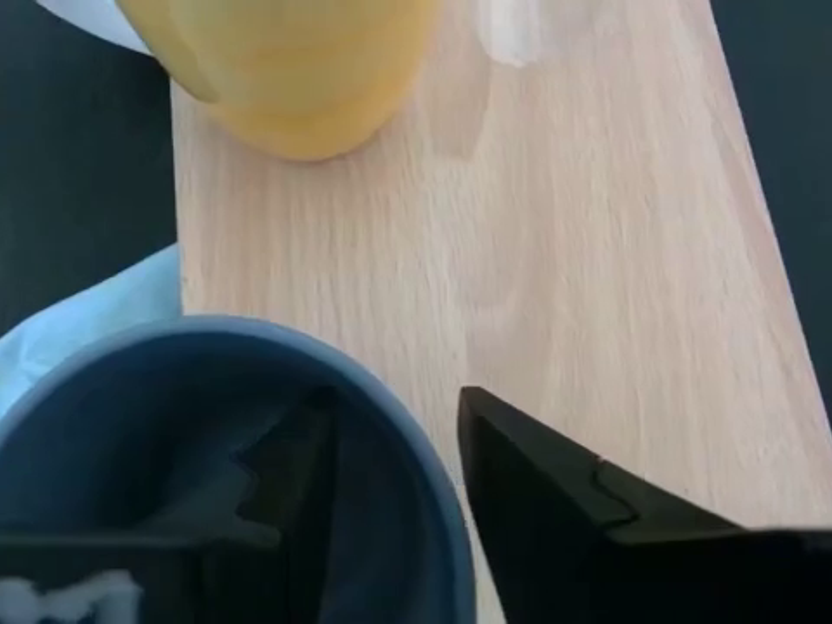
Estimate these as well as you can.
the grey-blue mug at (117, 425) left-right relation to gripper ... Left.
